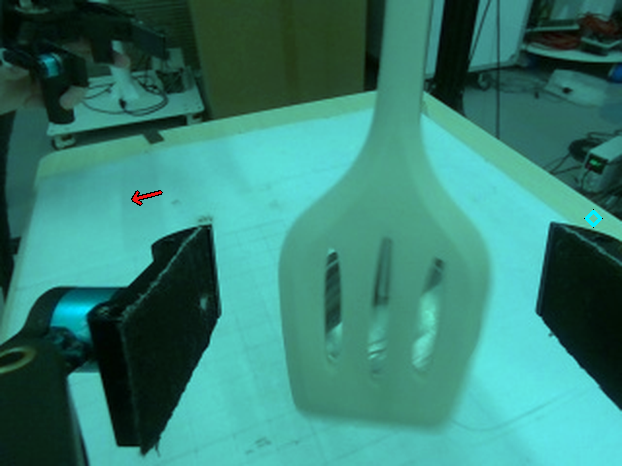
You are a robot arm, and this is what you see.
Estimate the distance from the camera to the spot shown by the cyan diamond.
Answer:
about 41.8 centimeters
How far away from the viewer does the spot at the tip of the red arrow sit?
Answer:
about 47.8 centimeters
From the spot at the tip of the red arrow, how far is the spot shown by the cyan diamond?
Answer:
about 49.2 centimeters
